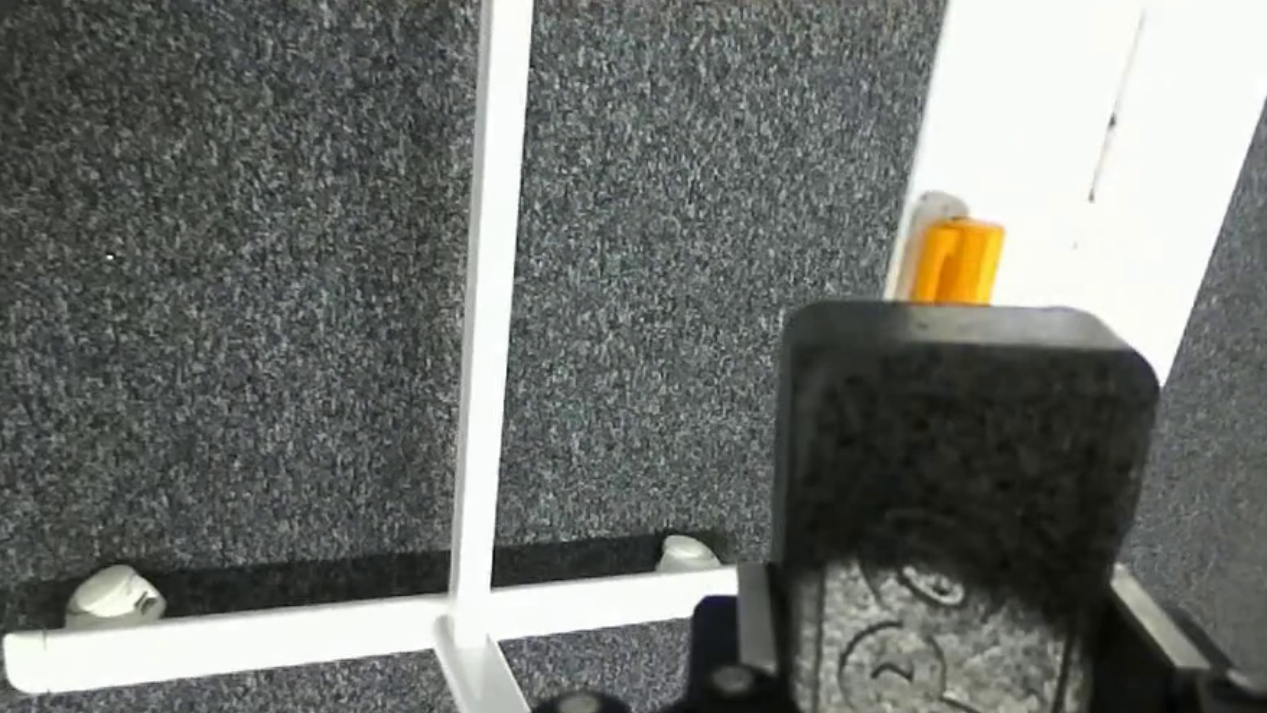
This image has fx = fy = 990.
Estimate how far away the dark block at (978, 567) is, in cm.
14.6
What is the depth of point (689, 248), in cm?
107.5
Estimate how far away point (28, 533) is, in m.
0.893
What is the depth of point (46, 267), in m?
0.815
